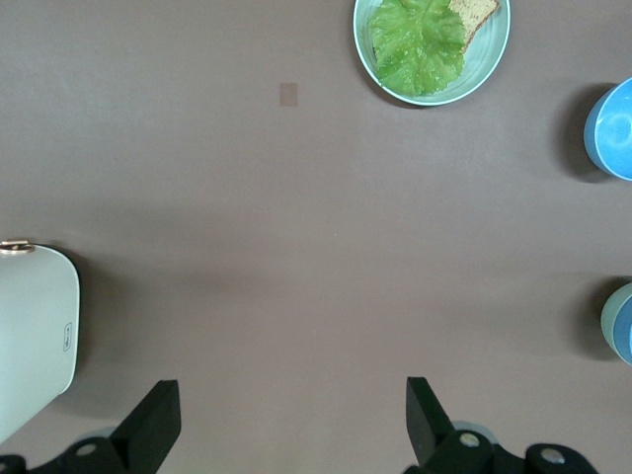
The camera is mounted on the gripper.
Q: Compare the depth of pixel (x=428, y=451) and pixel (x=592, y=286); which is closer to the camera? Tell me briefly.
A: Of pixel (x=428, y=451) and pixel (x=592, y=286), the shallower in depth is pixel (x=428, y=451).
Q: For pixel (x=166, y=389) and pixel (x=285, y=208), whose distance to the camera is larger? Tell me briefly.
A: Depth comparison of pixel (x=166, y=389) and pixel (x=285, y=208): the farther is pixel (x=285, y=208).
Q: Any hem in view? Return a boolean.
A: False
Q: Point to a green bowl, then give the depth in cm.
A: (x=605, y=318), 55.1 centimeters
